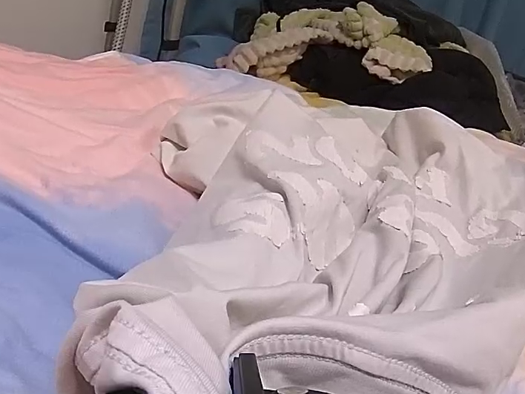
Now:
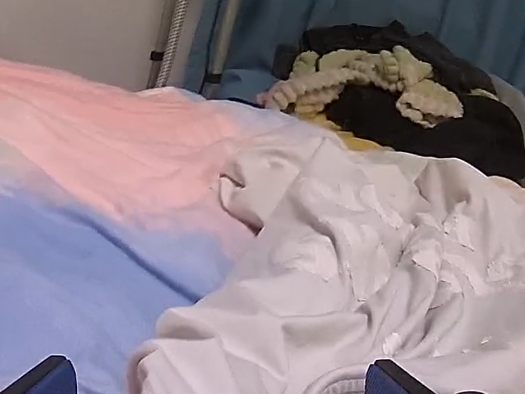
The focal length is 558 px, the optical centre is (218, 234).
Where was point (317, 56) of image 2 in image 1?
[278, 17]
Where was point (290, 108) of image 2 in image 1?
[251, 71]
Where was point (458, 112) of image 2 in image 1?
[427, 66]
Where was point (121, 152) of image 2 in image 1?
[53, 122]
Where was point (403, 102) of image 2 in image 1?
[369, 59]
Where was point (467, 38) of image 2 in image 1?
out of view
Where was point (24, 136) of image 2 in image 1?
out of view
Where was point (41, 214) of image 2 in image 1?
out of view
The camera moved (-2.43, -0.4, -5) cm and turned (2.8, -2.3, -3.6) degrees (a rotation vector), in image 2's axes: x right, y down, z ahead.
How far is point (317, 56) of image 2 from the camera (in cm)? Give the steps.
Same point in image 1: (278, 17)
Lens distortion: too large to triangulate
Estimated depth: about 149.5 cm
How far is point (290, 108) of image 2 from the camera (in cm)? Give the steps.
Same point in image 1: (251, 71)
Lens distortion: small
With the camera's turn undone = (251, 71) rotated by (-2.8, 2.3, 3.6) degrees = (282, 103)
Shift in x = 282 - 290 = -8 px, too small to triangulate
Estimated depth: about 134.0 cm
